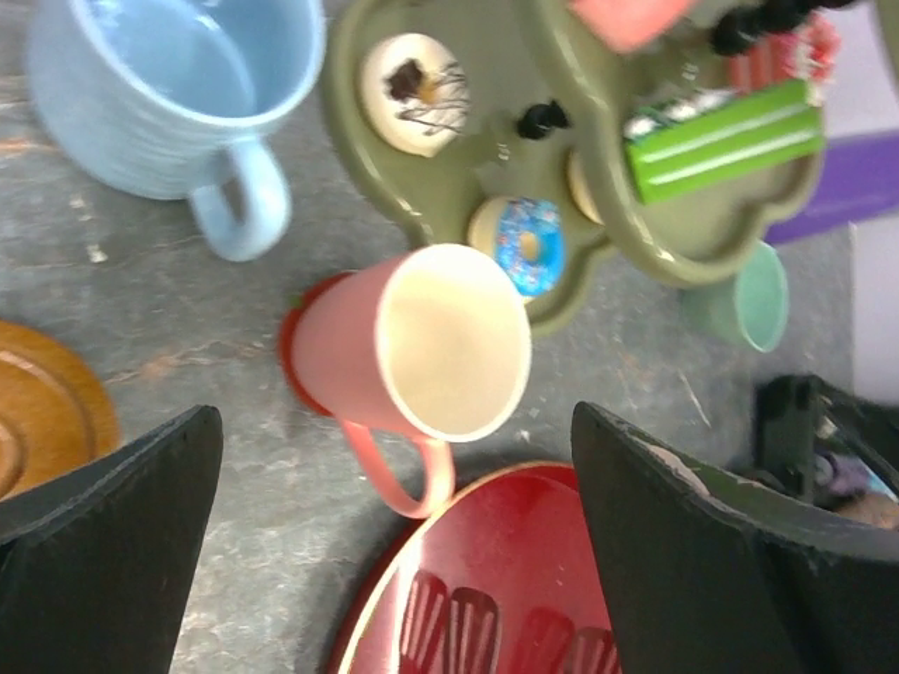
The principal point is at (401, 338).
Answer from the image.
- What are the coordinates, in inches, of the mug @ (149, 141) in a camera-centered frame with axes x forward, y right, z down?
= (8.7, -3.6, -2.9)
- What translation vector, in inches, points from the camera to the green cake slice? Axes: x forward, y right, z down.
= (9.8, 5.9, -3.4)
